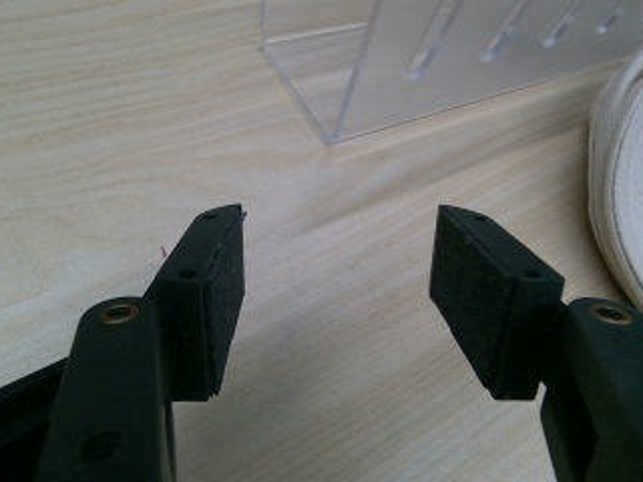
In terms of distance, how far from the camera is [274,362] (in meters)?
0.127

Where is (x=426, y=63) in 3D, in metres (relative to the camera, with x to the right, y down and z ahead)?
(0.038, -0.064, 0.159)

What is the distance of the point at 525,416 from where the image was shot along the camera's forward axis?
0.135 metres

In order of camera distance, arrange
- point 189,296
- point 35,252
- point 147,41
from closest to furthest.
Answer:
point 189,296 → point 35,252 → point 147,41

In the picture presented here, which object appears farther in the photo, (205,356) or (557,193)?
(557,193)

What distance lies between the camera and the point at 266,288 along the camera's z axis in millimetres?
138

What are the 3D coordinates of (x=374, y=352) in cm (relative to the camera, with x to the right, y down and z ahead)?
(1.6, 3.4, 13.5)

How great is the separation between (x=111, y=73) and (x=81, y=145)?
0.038m

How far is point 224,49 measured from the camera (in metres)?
0.191

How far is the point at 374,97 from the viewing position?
161 millimetres

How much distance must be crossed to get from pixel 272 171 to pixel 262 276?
0.142 ft

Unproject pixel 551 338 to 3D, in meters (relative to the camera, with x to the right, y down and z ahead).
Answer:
(0.041, 0.017, 0.078)

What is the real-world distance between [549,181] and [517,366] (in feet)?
0.449

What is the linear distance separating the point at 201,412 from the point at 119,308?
0.057 meters

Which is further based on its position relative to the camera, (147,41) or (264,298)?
(147,41)

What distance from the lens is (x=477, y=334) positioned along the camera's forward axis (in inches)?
3.43

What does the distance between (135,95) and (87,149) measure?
0.104ft

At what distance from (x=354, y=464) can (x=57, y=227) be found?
0.370ft

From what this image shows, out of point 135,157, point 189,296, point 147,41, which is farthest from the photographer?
point 147,41

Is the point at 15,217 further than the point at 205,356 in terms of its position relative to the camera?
Yes

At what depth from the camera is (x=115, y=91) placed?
16.6 cm

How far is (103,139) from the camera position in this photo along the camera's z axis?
15.3cm

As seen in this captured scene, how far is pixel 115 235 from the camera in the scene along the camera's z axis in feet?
0.446
